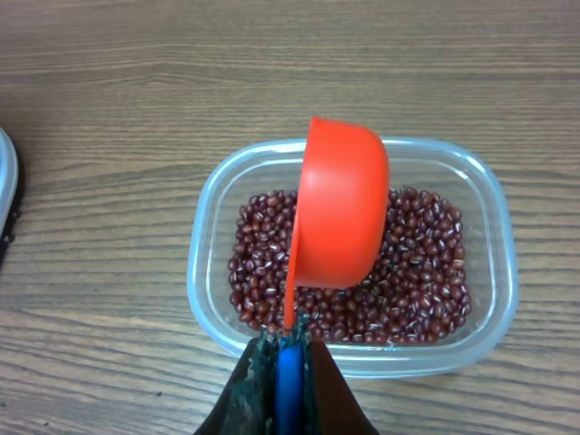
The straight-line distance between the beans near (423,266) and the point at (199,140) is 20 cm.
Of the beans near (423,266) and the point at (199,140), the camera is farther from the point at (199,140).
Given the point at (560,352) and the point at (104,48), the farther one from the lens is the point at (104,48).
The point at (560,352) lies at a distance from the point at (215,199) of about 22 cm.
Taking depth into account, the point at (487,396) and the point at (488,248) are 10 cm apart.
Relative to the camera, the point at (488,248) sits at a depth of 19 cm.
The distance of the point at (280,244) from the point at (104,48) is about 28 cm.
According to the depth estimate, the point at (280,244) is 24 cm from the camera.
